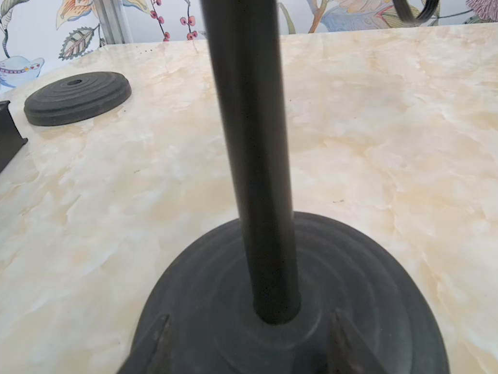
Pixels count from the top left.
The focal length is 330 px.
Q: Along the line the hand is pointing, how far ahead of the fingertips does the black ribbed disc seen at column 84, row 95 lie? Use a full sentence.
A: The along-axis distance from the fingertips to the black ribbed disc seen at column 84, row 95 works out to 0.266 m.
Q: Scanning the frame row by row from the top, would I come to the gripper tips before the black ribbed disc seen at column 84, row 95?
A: No.
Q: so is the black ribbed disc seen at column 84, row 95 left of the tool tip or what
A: yes
